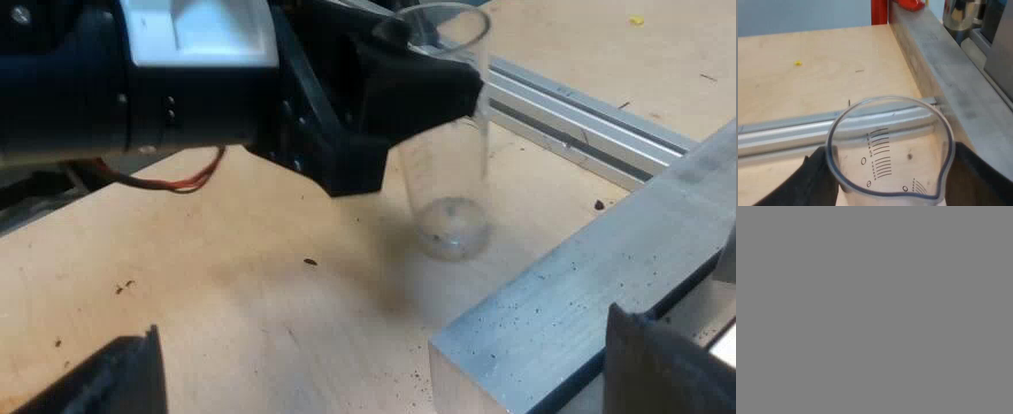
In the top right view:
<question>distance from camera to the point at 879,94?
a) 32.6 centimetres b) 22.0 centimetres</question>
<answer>a)</answer>
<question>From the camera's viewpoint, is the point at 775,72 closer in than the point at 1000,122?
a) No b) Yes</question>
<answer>a)</answer>
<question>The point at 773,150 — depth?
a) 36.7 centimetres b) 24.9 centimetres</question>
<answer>b)</answer>
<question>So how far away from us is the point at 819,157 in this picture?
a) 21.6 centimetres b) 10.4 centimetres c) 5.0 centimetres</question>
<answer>b)</answer>
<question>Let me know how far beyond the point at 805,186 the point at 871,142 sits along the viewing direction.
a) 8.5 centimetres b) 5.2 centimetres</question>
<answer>b)</answer>
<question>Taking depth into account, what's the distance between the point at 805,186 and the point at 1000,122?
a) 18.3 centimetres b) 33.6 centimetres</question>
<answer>a)</answer>
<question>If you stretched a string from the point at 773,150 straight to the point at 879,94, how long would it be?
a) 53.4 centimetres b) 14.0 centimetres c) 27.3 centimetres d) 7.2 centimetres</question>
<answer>b)</answer>
